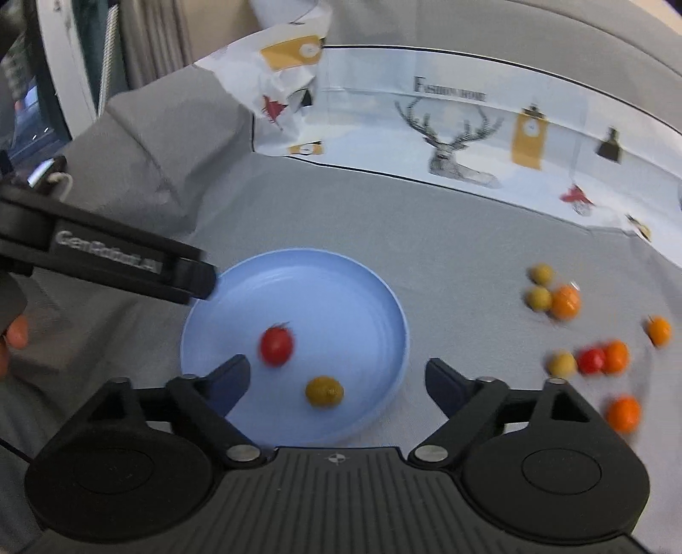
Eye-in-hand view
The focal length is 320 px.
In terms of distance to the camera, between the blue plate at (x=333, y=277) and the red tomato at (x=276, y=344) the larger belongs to the blue plate.
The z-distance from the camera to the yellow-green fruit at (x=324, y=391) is nine inches.
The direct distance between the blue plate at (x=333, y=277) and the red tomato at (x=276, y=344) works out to four inches.
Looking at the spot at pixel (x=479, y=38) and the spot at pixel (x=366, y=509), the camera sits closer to the spot at pixel (x=366, y=509).
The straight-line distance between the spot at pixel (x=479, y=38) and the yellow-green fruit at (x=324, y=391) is twenty-two inches.
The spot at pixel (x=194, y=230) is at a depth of fifteen inches.
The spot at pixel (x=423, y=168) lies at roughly nineteen inches from the camera.
